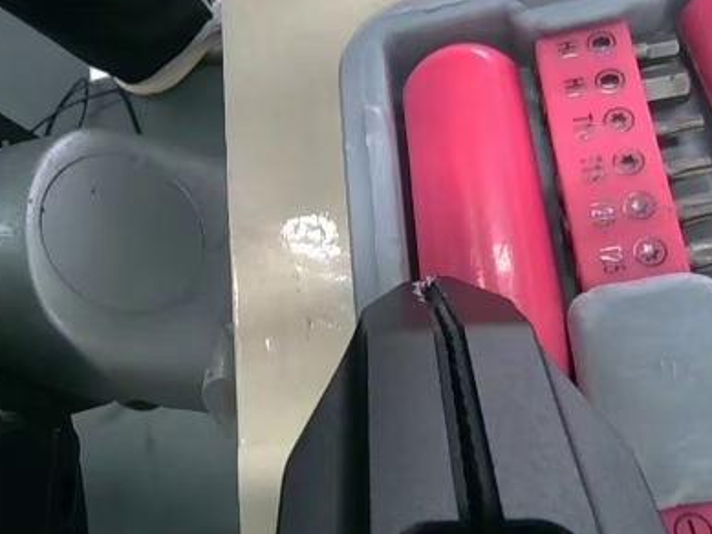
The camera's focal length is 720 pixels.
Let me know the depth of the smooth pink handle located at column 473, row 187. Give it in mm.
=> 114 millimeters.
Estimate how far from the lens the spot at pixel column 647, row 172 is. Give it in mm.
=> 112 millimeters.
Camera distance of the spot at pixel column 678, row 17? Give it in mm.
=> 124 millimeters.
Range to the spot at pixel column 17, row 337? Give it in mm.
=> 219 millimeters.
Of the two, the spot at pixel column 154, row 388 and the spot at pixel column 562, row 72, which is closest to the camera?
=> The spot at pixel column 562, row 72.
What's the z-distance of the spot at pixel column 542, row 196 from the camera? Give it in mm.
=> 120 millimeters.
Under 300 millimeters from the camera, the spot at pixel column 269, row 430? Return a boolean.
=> True
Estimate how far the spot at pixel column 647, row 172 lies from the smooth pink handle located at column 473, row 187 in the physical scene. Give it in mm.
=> 27 millimeters.
